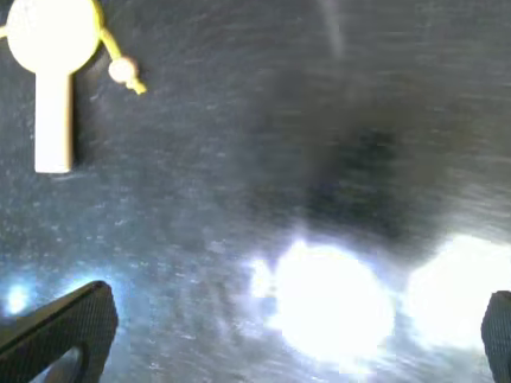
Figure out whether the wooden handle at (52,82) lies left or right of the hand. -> left
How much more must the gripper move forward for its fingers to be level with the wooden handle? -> 4.6 inches
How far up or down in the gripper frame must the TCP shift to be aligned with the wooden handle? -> 0.9 inches up
